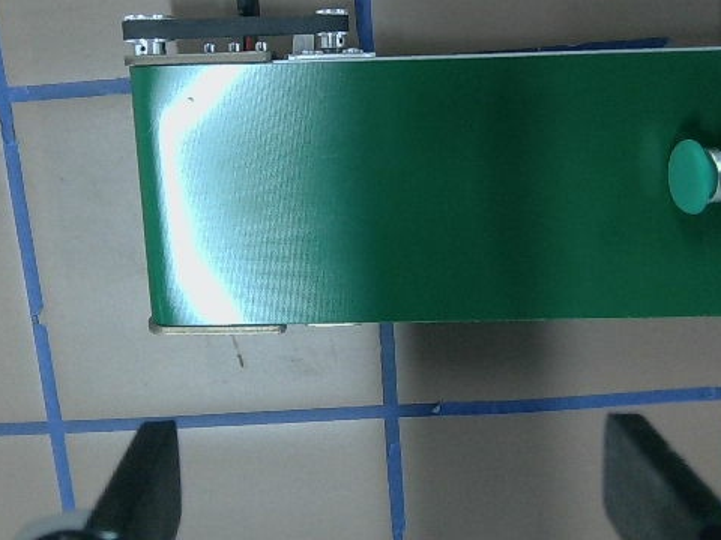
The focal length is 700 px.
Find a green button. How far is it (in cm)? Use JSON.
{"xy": [693, 173], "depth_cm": 35.4}
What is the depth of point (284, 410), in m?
0.491
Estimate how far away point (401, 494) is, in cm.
50.1
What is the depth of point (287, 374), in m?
0.486
